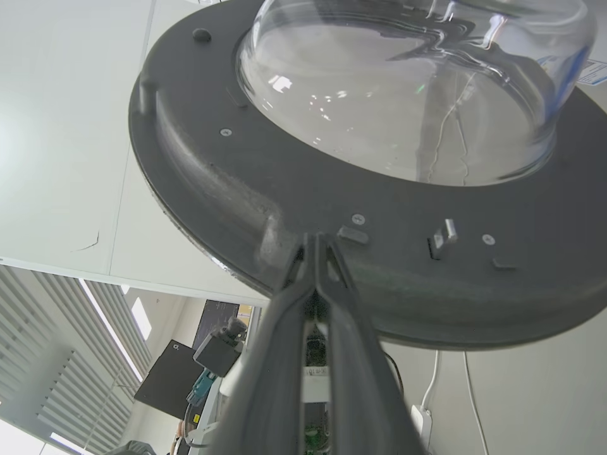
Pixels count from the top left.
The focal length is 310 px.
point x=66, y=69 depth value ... 0.826 m.
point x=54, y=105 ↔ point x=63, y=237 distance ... 0.357 m.
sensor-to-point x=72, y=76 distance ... 0.828 m.
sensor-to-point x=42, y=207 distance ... 0.865 m.
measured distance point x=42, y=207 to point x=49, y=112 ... 0.258 m.
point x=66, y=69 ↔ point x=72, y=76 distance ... 0.025 m.
